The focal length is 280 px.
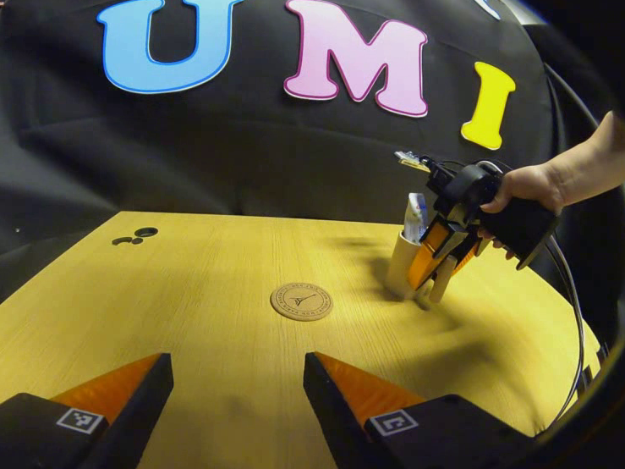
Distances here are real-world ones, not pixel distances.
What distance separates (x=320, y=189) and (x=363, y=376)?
0.555 m

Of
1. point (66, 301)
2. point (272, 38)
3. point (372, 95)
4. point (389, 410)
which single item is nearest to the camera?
point (389, 410)

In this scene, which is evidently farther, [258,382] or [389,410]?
[258,382]

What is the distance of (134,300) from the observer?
0.299 metres

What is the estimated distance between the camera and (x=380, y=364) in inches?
10.89

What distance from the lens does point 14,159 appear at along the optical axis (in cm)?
30.8

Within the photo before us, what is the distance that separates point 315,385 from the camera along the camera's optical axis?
0.127 meters

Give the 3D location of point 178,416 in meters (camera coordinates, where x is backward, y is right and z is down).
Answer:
(-0.167, -0.104, 0.187)

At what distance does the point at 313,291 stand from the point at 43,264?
0.656 metres

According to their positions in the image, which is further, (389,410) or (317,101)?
(317,101)

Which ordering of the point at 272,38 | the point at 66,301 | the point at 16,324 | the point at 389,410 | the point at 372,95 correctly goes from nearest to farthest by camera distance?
the point at 389,410 < the point at 16,324 < the point at 66,301 < the point at 272,38 < the point at 372,95

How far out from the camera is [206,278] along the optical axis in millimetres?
385

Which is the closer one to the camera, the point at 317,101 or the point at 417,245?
the point at 417,245

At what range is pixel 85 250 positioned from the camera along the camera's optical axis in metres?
0.375

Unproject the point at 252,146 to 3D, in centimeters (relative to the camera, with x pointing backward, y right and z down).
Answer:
(-54.1, -12.0, -21.6)

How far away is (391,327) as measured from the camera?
342mm

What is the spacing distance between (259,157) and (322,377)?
53.0cm

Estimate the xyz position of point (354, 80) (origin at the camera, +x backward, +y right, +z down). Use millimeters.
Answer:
(-502, 117, -376)

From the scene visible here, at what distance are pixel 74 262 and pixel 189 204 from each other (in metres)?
0.310

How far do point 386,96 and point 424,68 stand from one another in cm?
16.0

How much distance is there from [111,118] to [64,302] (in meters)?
0.440

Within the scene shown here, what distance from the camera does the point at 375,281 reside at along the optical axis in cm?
45.2

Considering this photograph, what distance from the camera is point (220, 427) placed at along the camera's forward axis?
0.169 meters
